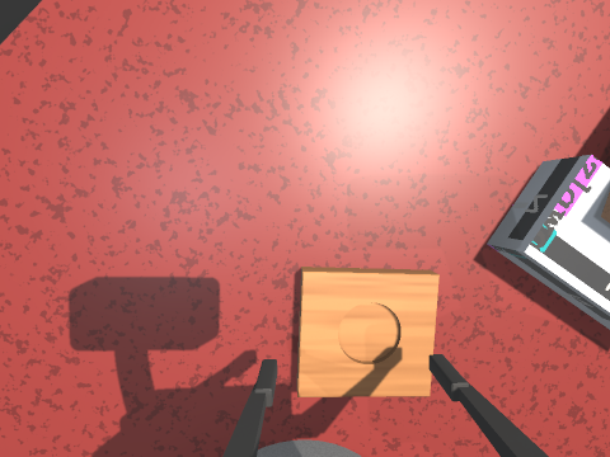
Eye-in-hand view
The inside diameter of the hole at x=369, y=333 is 1.3 inches.
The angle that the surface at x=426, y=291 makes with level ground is 0°.
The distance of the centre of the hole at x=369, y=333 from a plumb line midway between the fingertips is 0.6 inches.
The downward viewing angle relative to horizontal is 83°.
